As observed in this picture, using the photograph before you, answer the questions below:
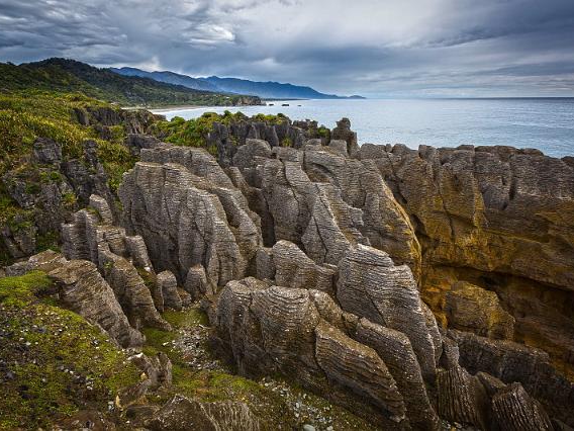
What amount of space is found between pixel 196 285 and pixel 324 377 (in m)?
10.2

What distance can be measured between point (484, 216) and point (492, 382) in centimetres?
1677

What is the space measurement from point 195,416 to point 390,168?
25.8 meters

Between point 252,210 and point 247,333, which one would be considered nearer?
point 247,333

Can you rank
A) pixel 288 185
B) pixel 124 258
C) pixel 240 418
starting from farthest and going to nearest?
pixel 288 185 → pixel 124 258 → pixel 240 418

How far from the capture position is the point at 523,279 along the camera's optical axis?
25149mm

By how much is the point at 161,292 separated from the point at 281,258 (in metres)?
6.44

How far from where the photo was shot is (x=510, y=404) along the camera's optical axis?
11.0 m

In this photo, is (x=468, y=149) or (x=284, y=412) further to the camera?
(x=468, y=149)

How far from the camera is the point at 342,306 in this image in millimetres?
14481

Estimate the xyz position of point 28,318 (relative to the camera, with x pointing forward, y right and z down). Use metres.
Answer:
(10.66, -8.07, 3.20)

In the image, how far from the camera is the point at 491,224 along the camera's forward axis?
26.3 metres

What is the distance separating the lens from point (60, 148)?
39202 millimetres

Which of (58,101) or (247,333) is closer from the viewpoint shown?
(247,333)

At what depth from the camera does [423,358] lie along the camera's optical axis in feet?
40.4

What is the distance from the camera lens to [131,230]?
23.9 m

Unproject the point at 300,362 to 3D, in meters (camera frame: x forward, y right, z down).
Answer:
(11.53, 0.45, 4.90)

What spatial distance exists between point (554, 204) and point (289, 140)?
42.9 metres

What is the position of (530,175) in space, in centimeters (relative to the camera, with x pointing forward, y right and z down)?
(2778, 1930, -317)

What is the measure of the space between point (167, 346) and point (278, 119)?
6616 cm

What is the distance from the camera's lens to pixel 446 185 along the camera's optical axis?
26.6 metres

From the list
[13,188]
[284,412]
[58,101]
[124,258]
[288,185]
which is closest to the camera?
[284,412]

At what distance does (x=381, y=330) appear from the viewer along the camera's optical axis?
1124 centimetres
